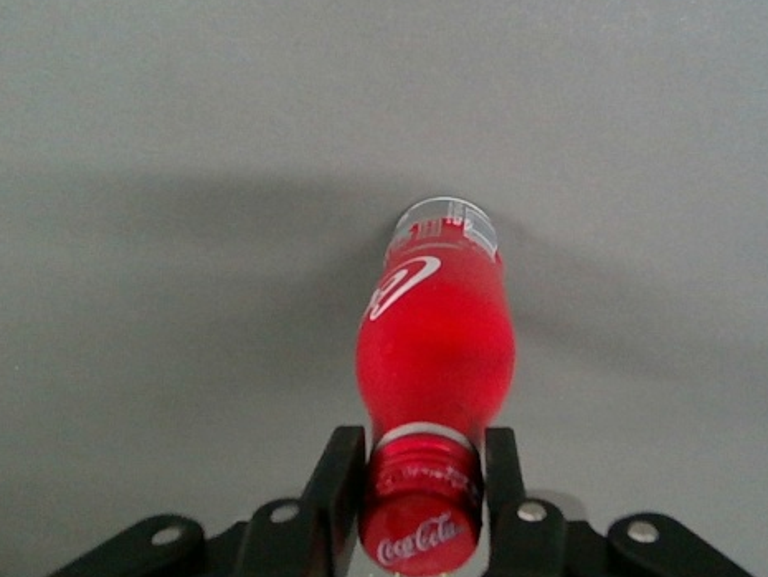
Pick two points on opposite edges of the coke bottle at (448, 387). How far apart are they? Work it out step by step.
Actual span: about 4.1 cm
Endpoints: (359, 387), (509, 387)
Span in pixels = 509 - 359 = 150 px
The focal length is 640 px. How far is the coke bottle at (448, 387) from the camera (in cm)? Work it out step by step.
Distance = focal length * actual span / span in pixels = 640 * 4.1 / 150 = 17.5 cm
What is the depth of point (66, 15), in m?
0.279
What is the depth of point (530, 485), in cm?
34.3
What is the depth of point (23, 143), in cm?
29.6
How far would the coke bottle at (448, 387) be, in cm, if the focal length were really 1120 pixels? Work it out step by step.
Distance = focal length * actual span / span in pixels = 1120 * 4.1 / 150 = 30.6 cm
